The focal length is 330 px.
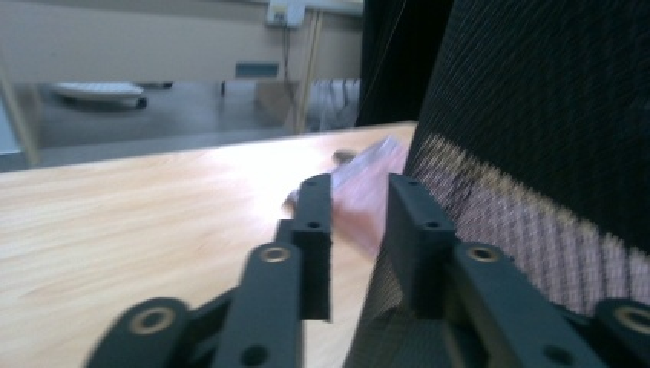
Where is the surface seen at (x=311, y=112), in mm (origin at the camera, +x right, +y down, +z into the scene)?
(-86, -440, 2058)

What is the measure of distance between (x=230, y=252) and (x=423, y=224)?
280mm

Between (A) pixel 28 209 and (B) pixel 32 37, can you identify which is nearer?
(A) pixel 28 209

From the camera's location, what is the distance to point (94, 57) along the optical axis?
1188 millimetres

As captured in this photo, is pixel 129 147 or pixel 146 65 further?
pixel 129 147

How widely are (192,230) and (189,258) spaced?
37 millimetres

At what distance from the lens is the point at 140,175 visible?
397 mm

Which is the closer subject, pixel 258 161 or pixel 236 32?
pixel 258 161

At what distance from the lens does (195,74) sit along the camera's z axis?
1.40 meters

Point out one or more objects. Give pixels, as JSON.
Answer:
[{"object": "basket", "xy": [537, 115]}]

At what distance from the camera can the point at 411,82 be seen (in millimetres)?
1516

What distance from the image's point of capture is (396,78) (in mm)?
1506

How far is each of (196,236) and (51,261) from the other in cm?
11.7

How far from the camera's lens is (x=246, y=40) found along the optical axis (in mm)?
1423

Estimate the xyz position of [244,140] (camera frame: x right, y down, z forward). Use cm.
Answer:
(-42.1, -22.6, 172.2)

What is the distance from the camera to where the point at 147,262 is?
0.30 metres

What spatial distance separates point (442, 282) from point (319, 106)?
2.10 m

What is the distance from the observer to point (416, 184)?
0.10m
